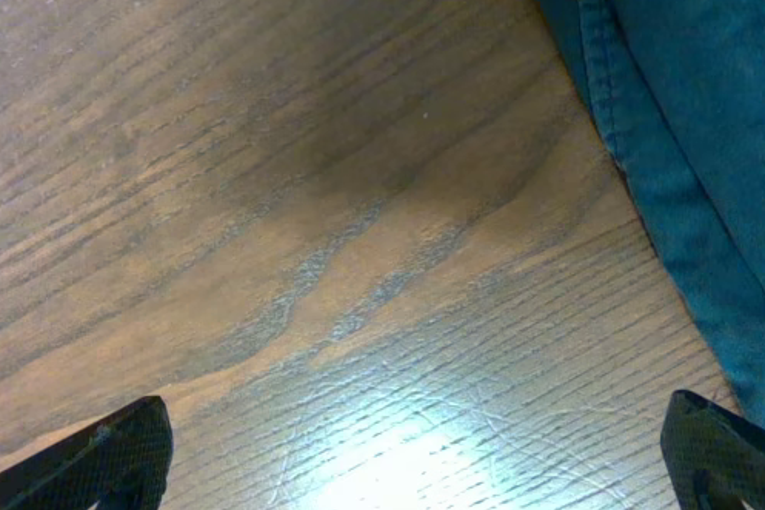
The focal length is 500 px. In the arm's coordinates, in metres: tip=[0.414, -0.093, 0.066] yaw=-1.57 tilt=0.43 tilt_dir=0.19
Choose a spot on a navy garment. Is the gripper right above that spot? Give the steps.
Navy garment: pixel (741, 74)
Spot straight below the gripper: (433, 352)
Offset right in the picture ≈ 0.095 m
Offset up in the picture ≈ 0.090 m
Picture right, in the arm's axes = (cos(yaw), sin(yaw)) = (cos(-1.57), sin(-1.57)) = (0.001, -1.000)
Picture up, in the arm's axes = (-sin(yaw), cos(yaw)) = (1.000, 0.001)
Move = offset right × picture right + offset up × picture up = 0.095 × (0.001, -1.000) + 0.090 × (1.000, 0.001) = (0.090, -0.095) m
Goal = tip + move = (0.414, -0.093) + (0.090, -0.095) = (0.504, -0.188) m
Length of the move = √(0.090² + (-0.095)²) = 0.131 m
Lined up (within 0.02 m)? 0.131 ≥ 0.02, so no
